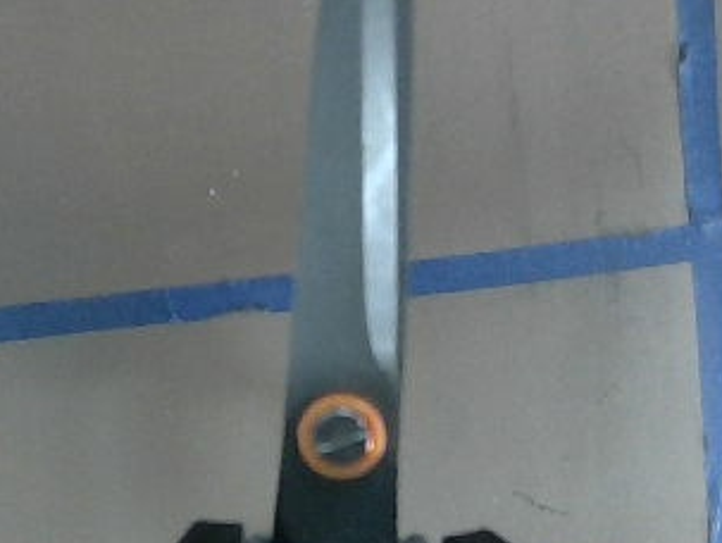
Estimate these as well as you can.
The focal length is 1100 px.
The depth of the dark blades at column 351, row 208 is 14.0 centimetres.
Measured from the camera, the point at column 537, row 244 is 29.6 centimetres away.
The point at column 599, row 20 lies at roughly 29.4 centimetres from the camera.
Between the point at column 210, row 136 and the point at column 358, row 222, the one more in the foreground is the point at column 358, row 222.
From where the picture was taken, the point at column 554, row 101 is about 29.4 centimetres away.
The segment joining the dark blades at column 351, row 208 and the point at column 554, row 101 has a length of 16.7 centimetres.
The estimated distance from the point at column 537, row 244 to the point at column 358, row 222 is 16.4 centimetres.
